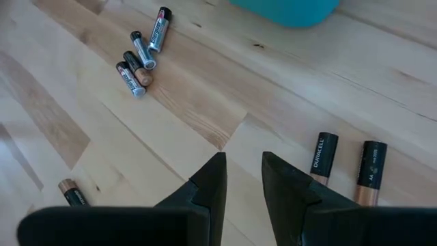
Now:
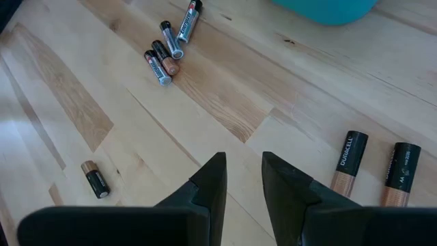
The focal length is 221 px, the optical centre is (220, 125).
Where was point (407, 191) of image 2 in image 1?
[377, 188]
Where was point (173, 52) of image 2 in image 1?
[145, 62]
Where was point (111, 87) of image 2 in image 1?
[86, 102]
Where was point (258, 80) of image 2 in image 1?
[231, 87]
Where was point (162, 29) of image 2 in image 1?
[133, 40]
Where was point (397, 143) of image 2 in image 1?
[365, 142]
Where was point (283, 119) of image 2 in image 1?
[257, 124]
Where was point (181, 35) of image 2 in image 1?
[152, 45]
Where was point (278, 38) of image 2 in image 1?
[247, 43]
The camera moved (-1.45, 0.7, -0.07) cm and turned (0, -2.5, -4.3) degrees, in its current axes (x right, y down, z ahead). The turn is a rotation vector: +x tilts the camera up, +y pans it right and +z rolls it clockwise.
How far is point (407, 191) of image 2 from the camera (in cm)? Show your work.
Same point in image 1: (377, 188)
Lens distortion: small
With the camera's turn undone = (377, 188) rotated by (0, 2.5, 4.3) degrees = (387, 202)
Parallax in x = 387 - 407 = -20 px
Pixels from centre = 387 - 220 = 167 px
Depth = (focal length × move right - pixels from centre × move ahead) / parallax = (221 × (-1.45) - 167 × (-0.07)) / (-20) = (-320.45 - (-11.69)) / (-20) = -308.76 / (-20) = 15.4 cm
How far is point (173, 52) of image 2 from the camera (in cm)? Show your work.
Same point in image 1: (145, 62)
Lens distortion: small
With the camera's turn undone = (145, 62) rotated by (0, 2.5, 4.3) degrees = (160, 58)
Parallax in x = 160 - 173 = -13 px
Pixels from centre = 160 - 220 = -60 px
Depth = (focal length × move right - pixels from centre × move ahead) / parallax = (221 × (-1.45) - (-60) × (-0.07)) / (-13) = (-320.45 - 4.2) / (-13) = -324.65 / (-13) = 25.0 cm
